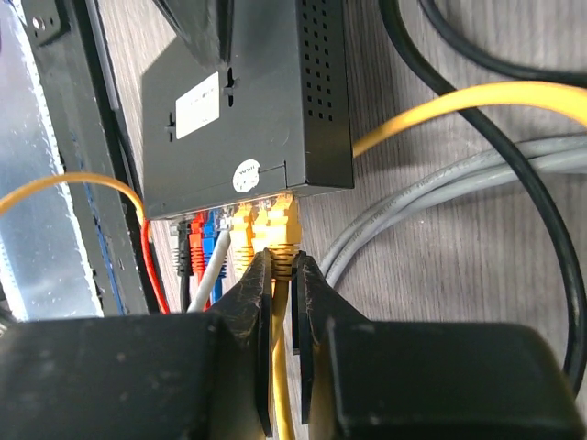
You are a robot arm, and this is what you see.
### From the viewpoint of this shot, is pixel [551, 254] under 10 cm away?
no

### Say the depth of pixel [566, 71].
Estimated at 13.0 cm.

### What's the depth of pixel [482, 214] in this frame?
That's 15.9 cm.

### How far apart, point to point, are pixel [413, 307] and pixel [551, 254]?
Roughly 7.0 cm in a straight line.

